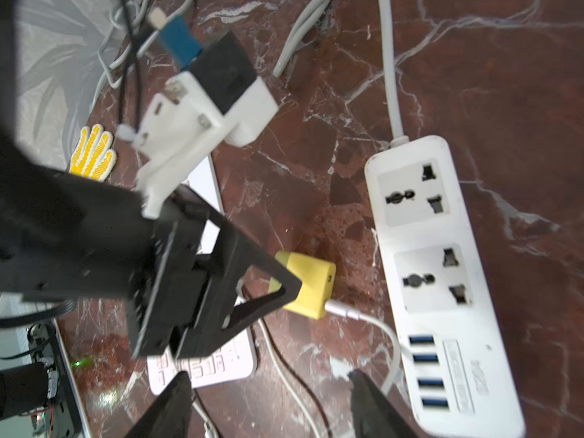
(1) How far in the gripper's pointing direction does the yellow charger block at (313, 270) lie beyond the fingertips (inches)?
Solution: 4.0 in.
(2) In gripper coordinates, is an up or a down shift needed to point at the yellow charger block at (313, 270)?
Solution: Down.
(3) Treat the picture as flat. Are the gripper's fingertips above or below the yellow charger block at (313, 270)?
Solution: Below.
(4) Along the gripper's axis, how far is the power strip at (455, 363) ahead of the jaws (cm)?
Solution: 3.6 cm.
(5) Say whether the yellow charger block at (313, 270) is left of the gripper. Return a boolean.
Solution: False
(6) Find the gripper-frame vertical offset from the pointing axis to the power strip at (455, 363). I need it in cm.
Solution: Down: 3.5 cm.
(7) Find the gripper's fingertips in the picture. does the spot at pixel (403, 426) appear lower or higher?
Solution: Lower.
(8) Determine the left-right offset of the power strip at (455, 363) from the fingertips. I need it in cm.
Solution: Right: 10.0 cm.
